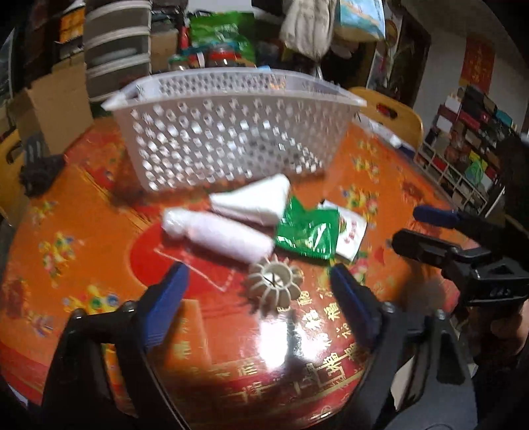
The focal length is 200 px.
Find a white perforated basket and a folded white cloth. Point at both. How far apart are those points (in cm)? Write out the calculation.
White perforated basket: pixel (230, 128), depth: about 18.9 cm
Folded white cloth: pixel (255, 202), depth: about 20.7 cm
Difference in the image plane: about 7.6 cm
Depth difference = 20.7 - 18.9 = 1.8 cm
Distance = sqrt(difference in the image plane^2 + depth difference^2) = sqrt(7.6^2 + 1.8^2) = 7.8 cm
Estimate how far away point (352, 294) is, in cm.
8.2
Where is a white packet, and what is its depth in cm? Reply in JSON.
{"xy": [351, 238], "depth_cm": 20.2}
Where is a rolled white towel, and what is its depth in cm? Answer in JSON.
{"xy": [222, 235], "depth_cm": 17.1}
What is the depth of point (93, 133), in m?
0.375
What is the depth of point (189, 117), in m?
0.167
